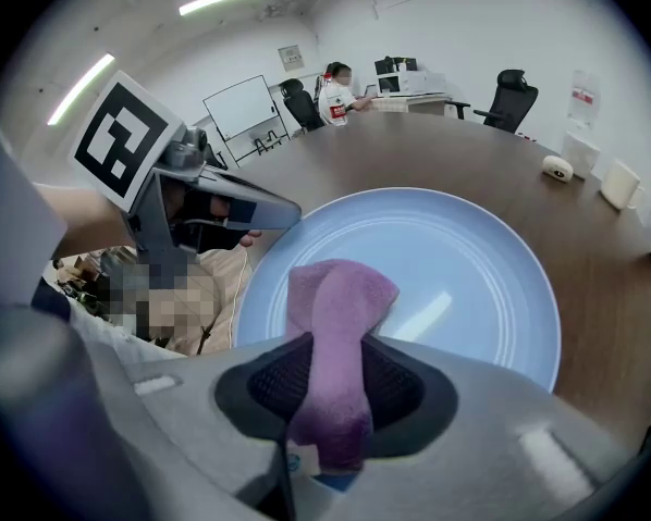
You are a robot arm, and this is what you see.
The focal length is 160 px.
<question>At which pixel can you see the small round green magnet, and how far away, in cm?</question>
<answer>I don't see any small round green magnet in this image.</answer>
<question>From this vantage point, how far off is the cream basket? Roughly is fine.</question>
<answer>No cream basket in view, so I can't say.</answer>
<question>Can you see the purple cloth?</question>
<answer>yes</answer>
